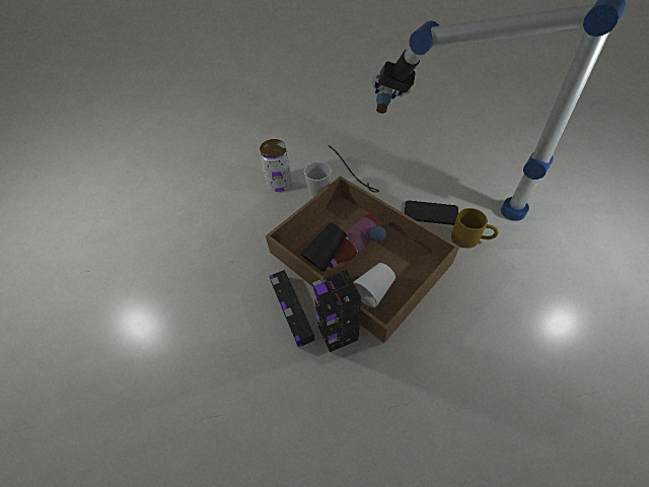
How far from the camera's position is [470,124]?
4.481 ft

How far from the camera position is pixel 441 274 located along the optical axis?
972 millimetres

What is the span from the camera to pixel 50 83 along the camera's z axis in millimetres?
1671

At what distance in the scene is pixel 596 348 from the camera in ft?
2.815

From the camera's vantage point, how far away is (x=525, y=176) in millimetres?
987

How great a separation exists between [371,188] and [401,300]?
401 mm

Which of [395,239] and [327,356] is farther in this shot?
[395,239]

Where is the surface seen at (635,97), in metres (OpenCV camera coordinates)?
(1.162, -0.544, 1.416)

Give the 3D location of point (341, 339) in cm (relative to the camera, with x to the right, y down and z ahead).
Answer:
(3.7, 21.5, 84.8)

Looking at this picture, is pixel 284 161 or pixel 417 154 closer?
pixel 284 161

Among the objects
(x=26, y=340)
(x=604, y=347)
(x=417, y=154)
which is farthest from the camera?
(x=417, y=154)

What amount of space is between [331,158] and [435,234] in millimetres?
486

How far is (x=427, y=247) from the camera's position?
103.3 centimetres

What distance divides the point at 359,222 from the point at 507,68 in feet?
3.587

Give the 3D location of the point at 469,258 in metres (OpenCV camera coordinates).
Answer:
(0.389, 0.040, 1.020)

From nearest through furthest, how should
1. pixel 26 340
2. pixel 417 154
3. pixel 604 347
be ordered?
pixel 604 347, pixel 26 340, pixel 417 154

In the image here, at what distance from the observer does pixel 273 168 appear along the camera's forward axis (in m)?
1.120

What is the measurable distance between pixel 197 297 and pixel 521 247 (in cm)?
88.1

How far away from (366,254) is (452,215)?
28.7 cm

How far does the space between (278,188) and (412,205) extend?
0.414m

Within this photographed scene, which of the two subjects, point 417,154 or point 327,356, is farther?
point 417,154

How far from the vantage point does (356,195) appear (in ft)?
3.662

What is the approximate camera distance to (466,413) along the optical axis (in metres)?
0.789
